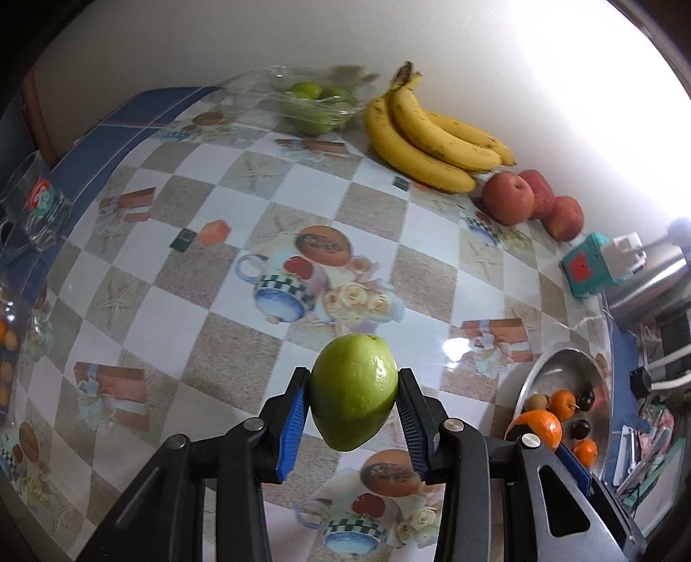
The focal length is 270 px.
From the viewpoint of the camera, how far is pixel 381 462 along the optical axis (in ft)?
0.578

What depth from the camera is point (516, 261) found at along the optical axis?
0.938 ft

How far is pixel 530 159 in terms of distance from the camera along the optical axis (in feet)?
1.044

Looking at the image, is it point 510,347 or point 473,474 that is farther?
point 510,347

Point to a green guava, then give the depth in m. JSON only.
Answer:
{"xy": [354, 391], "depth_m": 0.094}

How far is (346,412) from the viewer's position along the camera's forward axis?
0.093m

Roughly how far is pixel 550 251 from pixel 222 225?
0.446m

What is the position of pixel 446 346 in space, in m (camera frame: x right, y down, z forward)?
(0.086, 0.038, 0.224)

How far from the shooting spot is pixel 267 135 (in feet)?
0.928

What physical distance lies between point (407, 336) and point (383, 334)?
22 mm

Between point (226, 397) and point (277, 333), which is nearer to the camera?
point (226, 397)

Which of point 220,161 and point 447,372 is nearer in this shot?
point 447,372

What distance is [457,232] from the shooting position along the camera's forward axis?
276 millimetres

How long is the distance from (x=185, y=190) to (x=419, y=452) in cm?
30.2

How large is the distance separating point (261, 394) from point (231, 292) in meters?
0.085

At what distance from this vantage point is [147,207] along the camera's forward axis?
8.31 inches

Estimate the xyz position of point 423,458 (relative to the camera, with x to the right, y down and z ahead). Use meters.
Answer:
(0.020, 0.042, 0.062)

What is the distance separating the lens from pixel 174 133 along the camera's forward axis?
10.16 inches
